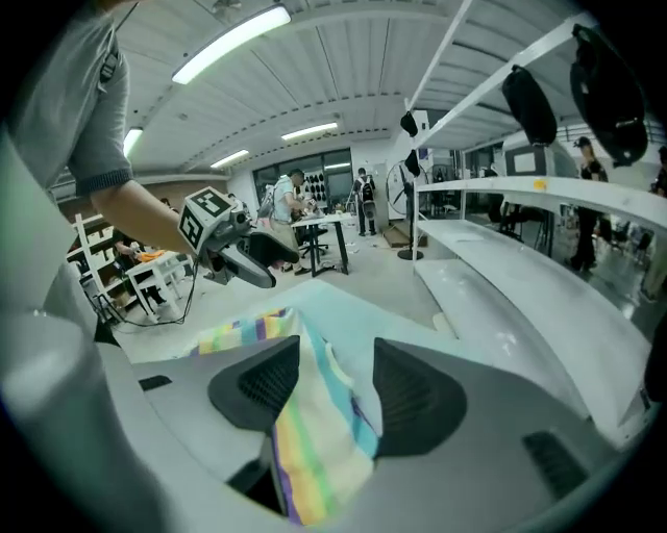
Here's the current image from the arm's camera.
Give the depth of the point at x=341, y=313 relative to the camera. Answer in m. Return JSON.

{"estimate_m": 0.42}

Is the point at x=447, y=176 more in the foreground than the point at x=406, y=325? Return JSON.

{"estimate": false}

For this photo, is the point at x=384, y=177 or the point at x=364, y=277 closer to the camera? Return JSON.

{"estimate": "point at x=364, y=277"}

